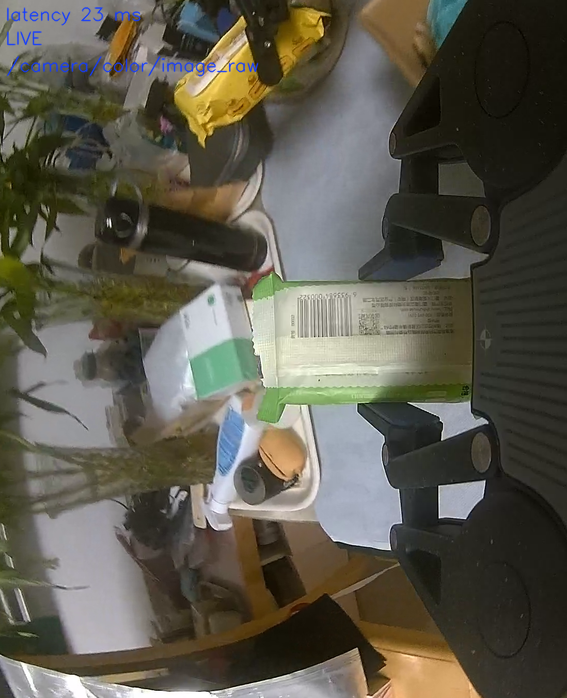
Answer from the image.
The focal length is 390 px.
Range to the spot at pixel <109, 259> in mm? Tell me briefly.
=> About 806 millimetres from the camera.
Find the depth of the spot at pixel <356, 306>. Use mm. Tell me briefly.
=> The spot at pixel <356, 306> sits about 137 millimetres away.
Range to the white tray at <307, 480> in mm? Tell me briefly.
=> Roughly 458 millimetres.
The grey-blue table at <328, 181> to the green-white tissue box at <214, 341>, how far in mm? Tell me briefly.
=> roughly 251 millimetres
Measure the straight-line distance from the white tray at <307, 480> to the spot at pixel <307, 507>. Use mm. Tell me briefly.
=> Best guess: 40 millimetres.
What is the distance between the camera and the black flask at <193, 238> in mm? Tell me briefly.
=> I'd say 463 millimetres.
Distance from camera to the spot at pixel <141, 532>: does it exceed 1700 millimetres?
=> no
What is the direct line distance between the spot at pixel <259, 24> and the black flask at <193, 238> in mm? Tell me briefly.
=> I get 307 millimetres.
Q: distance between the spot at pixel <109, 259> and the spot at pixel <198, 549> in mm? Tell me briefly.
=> About 665 millimetres, straight-line.
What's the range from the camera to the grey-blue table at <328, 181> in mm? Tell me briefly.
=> It's roughly 456 millimetres from the lens.
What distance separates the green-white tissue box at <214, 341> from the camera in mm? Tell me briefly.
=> Estimated at 472 millimetres.
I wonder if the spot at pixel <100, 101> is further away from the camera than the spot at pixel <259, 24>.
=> yes
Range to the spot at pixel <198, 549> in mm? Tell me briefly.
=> That's 680 millimetres.
